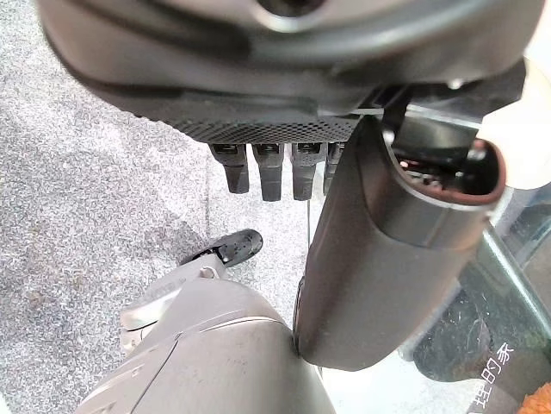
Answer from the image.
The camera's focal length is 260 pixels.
Judging by eye, pixel (177, 385) is 0.096 m from the camera.
Judging by eye, pixel (95, 222) is 0.535 m from the camera.
Judging by eye, pixel (181, 379) is 0.099 m from the camera.
Judging by eye, pixel (224, 118) is 0.063 m from the camera.
